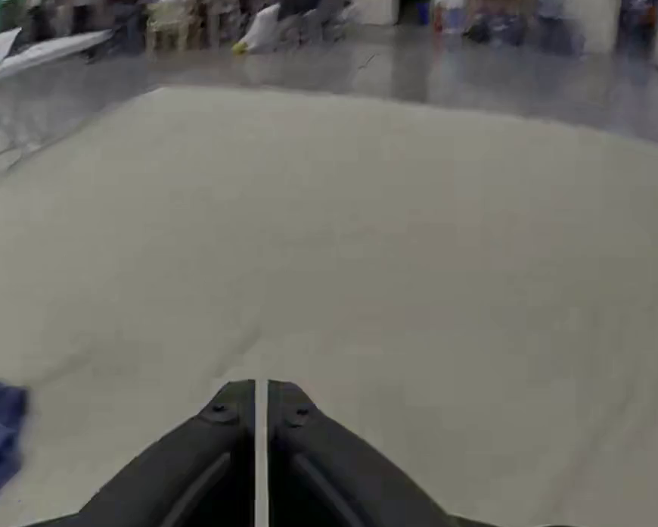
Operator: How long would a straight line from the spot at pixel (124, 406) to the spot at pixel (341, 310) be in mm? Reply in plain English.
Robot: Straight-line distance, the spot at pixel (124, 406) to the spot at pixel (341, 310): 276 mm.
Operator: How long would a straight line from the spot at pixel (535, 474) to the spot at pixel (152, 120) be in mm? Reply in plain English.
Robot: Straight-line distance, the spot at pixel (535, 474) to the spot at pixel (152, 120): 1205 mm.
Operator: How long would a straight line from the spot at pixel (531, 44) to the spot at pixel (196, 322) be in mm? Reply in plain English.
Robot: Straight-line distance, the spot at pixel (531, 44) to the spot at pixel (196, 322): 6501 mm.
Operator: Could you estimate how far the spot at pixel (341, 310) is from the camera in mm? Use a full sentence.
Robot: The distance between the lens and the spot at pixel (341, 310) is 532 mm.
Operator: which is deeper the spot at pixel (152, 120) or the spot at pixel (531, 44)
Use a full sentence.
Robot: In this photo, of the spot at pixel (152, 120) and the spot at pixel (531, 44), the more distant one is the spot at pixel (531, 44).
Operator: Compared with the spot at pixel (124, 406), is the spot at pixel (196, 322) farther from the camera? True or false?
Robot: True
Operator: Work out how far the spot at pixel (535, 474) is from the camera's viewpoint. (in mm) Use a full sentence.
Robot: In this image, the depth of the spot at pixel (535, 474) is roughly 354 mm.
